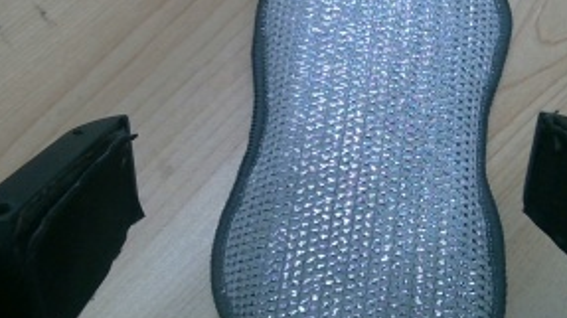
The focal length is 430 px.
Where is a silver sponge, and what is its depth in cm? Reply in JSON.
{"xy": [358, 253], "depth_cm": 14.8}
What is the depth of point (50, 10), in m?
0.206
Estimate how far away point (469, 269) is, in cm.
14.2
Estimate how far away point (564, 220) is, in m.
0.082
